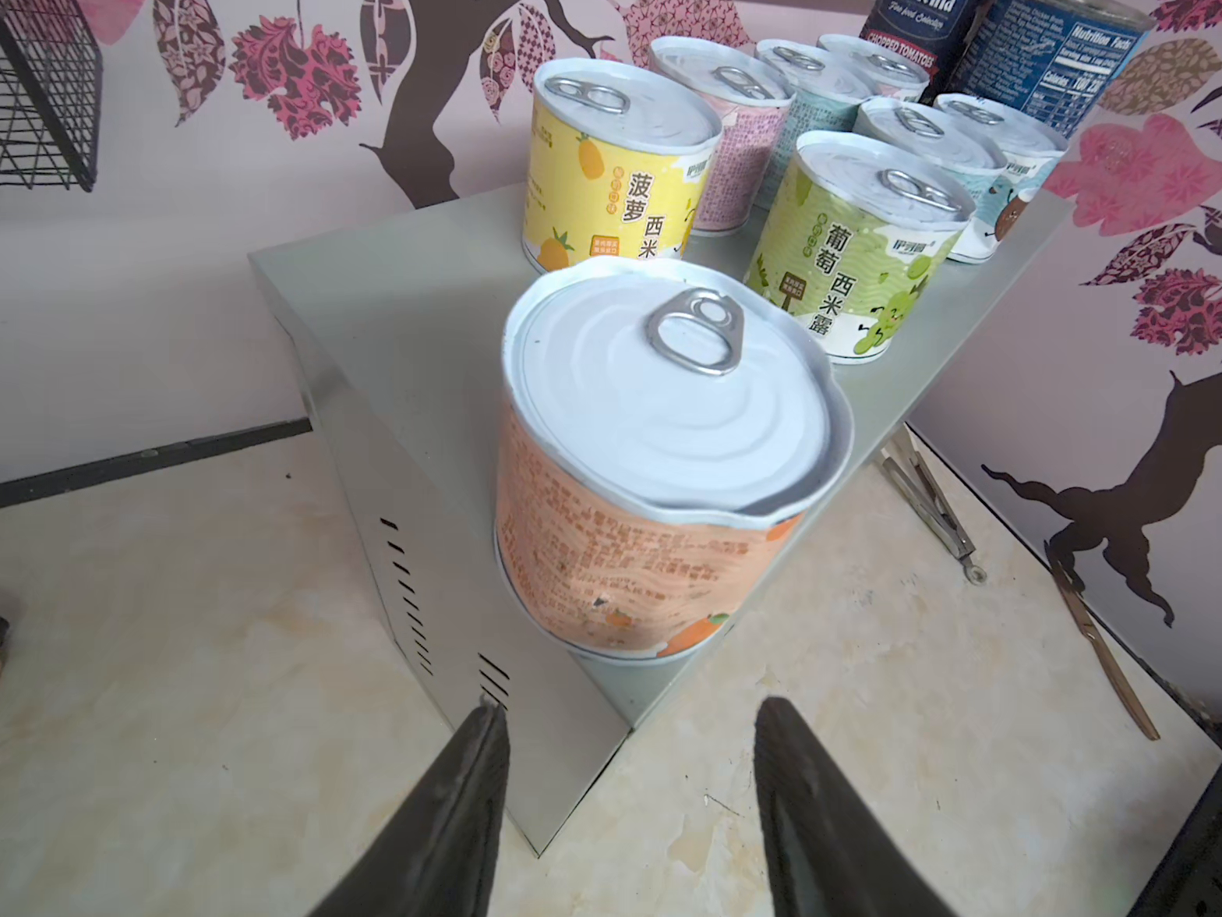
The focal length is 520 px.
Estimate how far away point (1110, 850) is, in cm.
46.6
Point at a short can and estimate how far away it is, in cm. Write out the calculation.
Location: (870, 215)
Opposite edges: (779, 197), (923, 288)
Size in pixels = √((923 − 779)² + (288 − 197)²) = 170 px
Physical size ≈ 6.8 cm
Depth = focal length × physical size ÷ size in pixels = 520 × 6.8 ÷ 170 = 20.8 cm
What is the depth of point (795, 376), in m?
0.12
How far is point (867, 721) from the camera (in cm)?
49.3
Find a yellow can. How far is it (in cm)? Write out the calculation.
Location: (626, 137)
Opposite edges: (530, 162), (707, 175)
Size in pixels = √((707 − 530)² + (175 − 162)²) = 177 px
Physical size ≈ 6.9 cm
Depth = focal length × physical size ÷ size in pixels = 520 × 6.9 ÷ 177 = 20.3 cm
